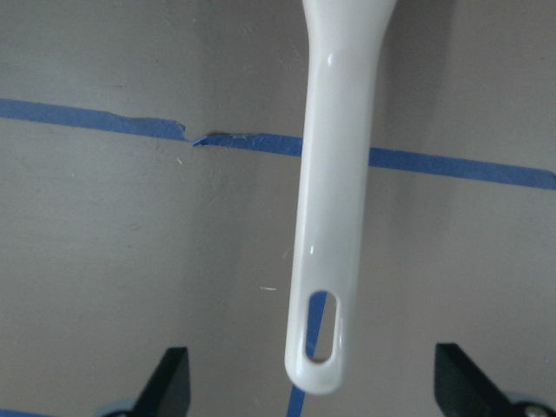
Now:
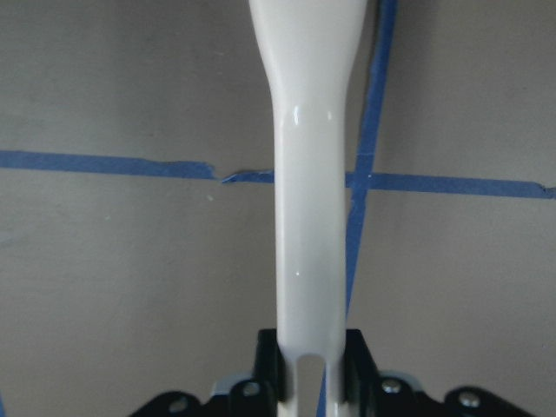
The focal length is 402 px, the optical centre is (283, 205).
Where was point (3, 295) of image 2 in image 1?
out of view
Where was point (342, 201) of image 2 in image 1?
moved
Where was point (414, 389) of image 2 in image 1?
on the gripper
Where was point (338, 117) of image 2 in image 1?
moved
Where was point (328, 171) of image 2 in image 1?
moved
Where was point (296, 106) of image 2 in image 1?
moved
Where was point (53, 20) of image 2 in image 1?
out of view
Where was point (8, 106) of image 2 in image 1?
out of view
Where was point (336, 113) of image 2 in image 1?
moved
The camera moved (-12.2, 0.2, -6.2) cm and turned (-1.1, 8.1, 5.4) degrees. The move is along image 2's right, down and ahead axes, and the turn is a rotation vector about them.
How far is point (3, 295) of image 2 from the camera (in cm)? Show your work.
Same point in image 1: out of view, so can't triangulate
Depth by eye ~ 25.6 cm
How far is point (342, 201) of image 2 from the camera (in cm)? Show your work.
Same point in image 1: it moved, so can't triangulate
Depth by eye ~ 12.3 cm
